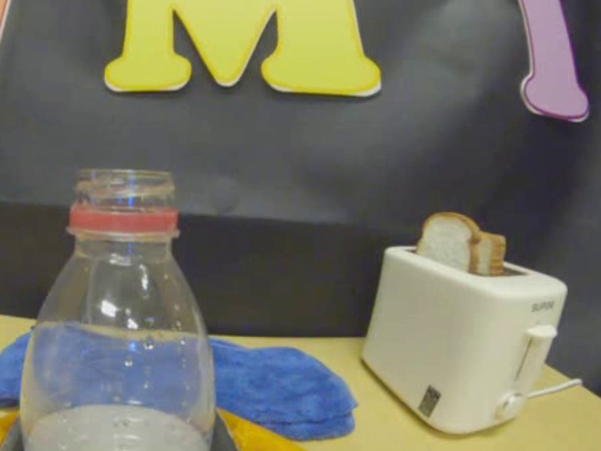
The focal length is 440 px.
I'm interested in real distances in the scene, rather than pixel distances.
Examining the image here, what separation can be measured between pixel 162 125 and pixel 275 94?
0.15 meters

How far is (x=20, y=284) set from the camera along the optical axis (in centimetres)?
50.5

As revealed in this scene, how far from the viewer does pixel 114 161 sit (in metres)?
0.50

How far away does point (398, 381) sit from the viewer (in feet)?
1.43

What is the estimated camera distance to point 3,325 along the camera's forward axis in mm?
451

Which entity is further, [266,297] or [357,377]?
[266,297]

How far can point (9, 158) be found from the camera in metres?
0.48

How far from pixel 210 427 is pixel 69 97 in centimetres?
53.8

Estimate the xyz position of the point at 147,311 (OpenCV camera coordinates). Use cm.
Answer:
(-3.8, 2.5, 10.3)

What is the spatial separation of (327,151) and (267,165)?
3.04 inches

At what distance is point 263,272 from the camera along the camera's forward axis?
54.6 centimetres

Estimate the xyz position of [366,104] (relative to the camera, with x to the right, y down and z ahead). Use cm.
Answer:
(9.4, -16.7, 51.9)

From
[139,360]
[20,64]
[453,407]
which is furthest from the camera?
[20,64]

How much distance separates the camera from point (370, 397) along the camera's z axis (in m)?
0.43

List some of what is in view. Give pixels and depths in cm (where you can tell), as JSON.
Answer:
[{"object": "blue towel", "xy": [262, 381], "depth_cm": 39.1}, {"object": "water bottle", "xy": [117, 406]}, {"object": "toaster", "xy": [461, 341], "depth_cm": 35.6}]

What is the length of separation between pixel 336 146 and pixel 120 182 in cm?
44.1

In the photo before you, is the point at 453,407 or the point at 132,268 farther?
the point at 453,407

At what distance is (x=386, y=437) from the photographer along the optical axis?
35.0 cm
